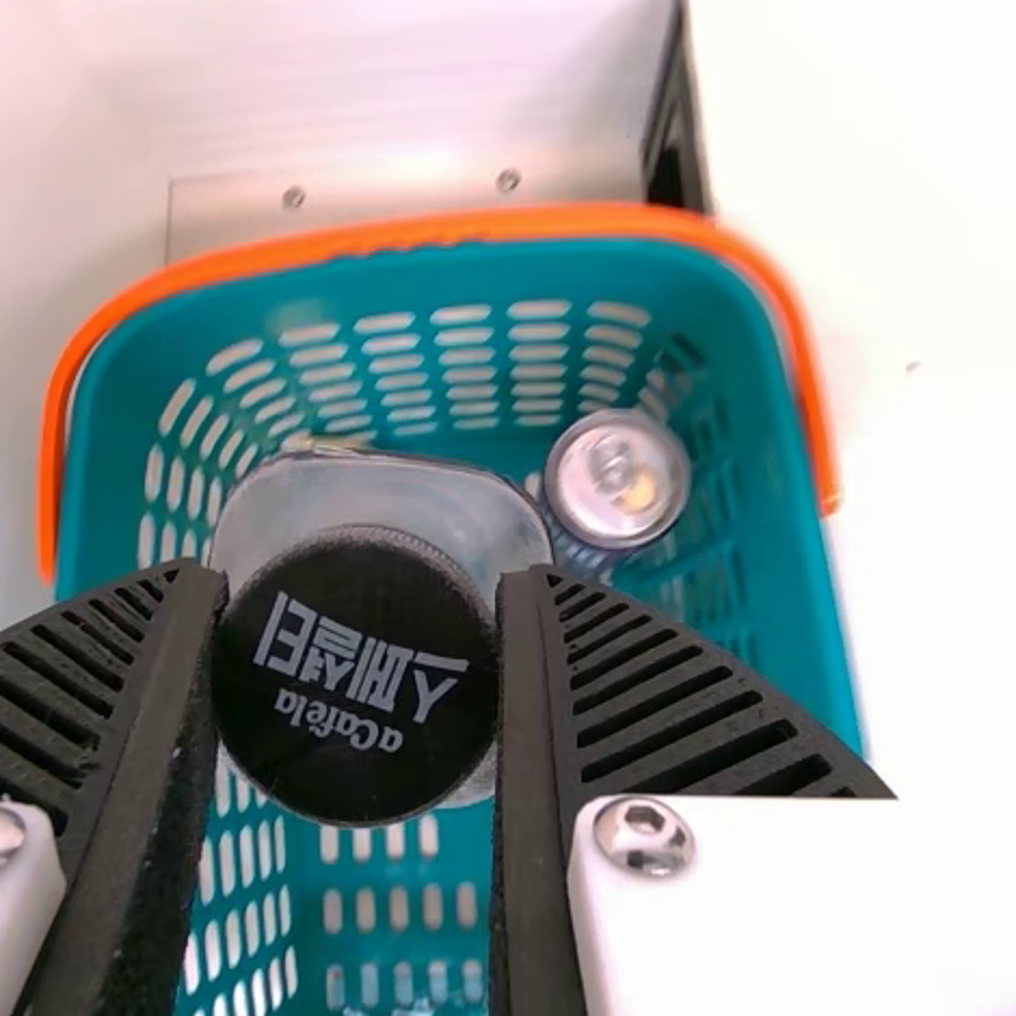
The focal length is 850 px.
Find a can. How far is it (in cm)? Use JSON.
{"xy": [617, 480], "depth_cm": 32.8}
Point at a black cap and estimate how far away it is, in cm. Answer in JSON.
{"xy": [357, 647], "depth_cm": 11.1}
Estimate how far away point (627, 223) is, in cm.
31.5
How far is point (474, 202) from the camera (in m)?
0.533
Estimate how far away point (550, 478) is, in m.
0.332
